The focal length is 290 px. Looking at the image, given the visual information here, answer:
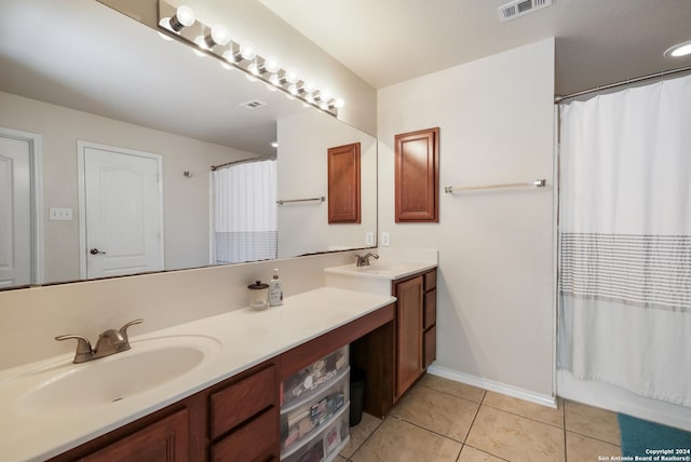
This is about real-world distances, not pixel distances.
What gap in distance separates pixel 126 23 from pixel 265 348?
1329mm

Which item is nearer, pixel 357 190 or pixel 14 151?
pixel 14 151

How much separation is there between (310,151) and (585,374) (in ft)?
7.67

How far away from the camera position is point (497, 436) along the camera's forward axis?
166 cm

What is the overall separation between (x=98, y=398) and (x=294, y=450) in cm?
77

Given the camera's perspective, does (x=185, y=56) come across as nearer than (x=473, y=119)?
Yes

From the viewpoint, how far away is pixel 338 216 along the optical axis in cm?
228

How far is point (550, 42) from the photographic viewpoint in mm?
1881

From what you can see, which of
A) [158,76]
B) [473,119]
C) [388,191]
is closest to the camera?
[158,76]

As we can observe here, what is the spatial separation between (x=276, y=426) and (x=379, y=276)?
954 mm

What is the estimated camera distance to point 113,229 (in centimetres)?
110

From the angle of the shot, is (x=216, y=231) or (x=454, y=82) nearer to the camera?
(x=216, y=231)

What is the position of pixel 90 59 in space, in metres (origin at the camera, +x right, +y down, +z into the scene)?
(-0.92, -0.62, 1.06)

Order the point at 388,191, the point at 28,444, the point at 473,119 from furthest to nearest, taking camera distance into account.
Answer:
the point at 388,191 > the point at 473,119 > the point at 28,444

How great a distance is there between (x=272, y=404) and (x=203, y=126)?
1249 mm

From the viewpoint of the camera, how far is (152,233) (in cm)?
121

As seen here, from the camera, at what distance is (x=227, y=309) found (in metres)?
1.44

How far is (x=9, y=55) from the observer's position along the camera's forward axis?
34.8 inches

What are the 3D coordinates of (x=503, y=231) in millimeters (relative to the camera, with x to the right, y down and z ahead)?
(1110, 4, 2059)

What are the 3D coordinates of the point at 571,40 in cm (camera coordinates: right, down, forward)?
(147, -124, 191)

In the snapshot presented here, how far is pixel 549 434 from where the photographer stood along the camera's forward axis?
1672 millimetres

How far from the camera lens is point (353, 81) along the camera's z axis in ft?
7.63

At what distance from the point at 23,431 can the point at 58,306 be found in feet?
1.54
